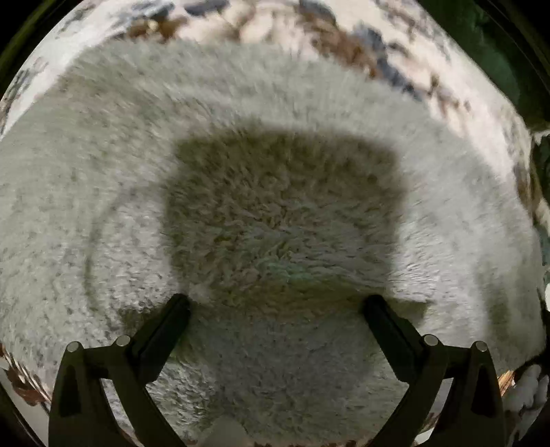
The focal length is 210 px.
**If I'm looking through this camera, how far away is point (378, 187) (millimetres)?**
104mm

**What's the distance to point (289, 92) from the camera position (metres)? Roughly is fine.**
0.10m

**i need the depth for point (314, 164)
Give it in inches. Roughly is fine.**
4in

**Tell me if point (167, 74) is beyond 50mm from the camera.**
yes

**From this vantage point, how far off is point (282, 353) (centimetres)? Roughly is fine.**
10cm

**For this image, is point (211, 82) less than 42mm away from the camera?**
no

